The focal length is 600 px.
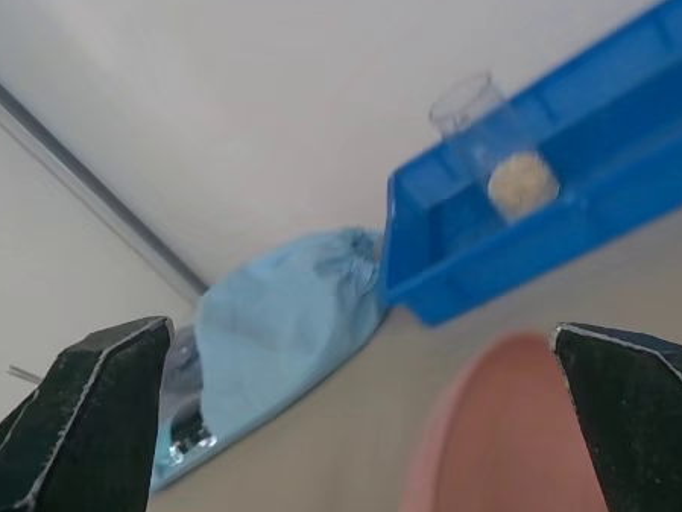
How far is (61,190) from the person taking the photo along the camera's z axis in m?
1.014

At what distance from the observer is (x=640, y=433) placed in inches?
3.08

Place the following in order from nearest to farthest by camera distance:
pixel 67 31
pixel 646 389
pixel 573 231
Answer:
pixel 646 389 → pixel 573 231 → pixel 67 31

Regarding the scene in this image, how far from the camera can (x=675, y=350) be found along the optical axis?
77 millimetres

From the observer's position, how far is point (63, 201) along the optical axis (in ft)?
3.359

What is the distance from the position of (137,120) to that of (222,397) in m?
0.513

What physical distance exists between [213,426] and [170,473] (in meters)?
0.075

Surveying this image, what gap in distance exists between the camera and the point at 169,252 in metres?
1.080

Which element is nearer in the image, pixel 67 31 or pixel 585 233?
pixel 585 233

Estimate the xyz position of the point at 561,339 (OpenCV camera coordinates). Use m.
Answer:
(0.036, 0.014, 0.101)

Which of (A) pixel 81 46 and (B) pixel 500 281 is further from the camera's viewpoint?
(A) pixel 81 46

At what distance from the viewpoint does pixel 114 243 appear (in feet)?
3.512

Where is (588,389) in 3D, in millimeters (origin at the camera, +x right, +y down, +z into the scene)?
(37, 20, 92)

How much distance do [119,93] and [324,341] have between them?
56.4 cm

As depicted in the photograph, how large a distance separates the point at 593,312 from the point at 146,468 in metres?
0.399

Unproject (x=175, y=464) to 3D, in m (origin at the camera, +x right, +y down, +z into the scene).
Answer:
(-0.172, 0.217, 0.615)

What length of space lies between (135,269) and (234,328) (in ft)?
1.596

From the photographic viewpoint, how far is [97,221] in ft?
3.422

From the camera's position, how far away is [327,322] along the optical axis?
596 millimetres

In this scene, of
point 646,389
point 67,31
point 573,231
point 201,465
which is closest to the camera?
point 646,389

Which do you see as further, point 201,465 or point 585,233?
point 201,465

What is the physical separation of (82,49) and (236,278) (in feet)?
1.441

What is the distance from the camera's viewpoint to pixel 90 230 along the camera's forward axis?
1055 millimetres
